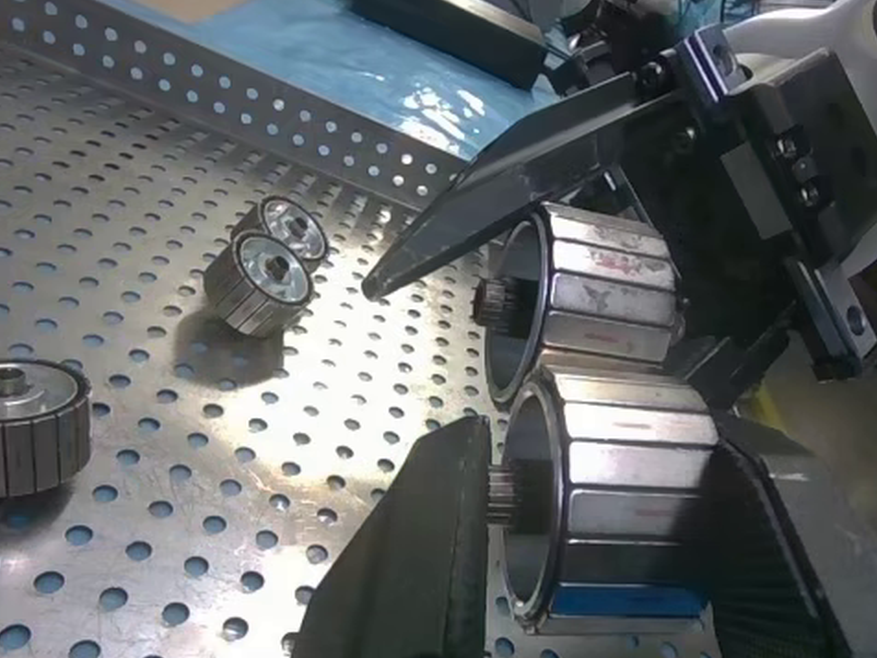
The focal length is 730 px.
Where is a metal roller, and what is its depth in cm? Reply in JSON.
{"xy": [6, 419], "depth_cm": 16.1}
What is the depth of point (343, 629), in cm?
6.2
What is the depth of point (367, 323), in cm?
30.6
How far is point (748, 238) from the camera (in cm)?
14.6
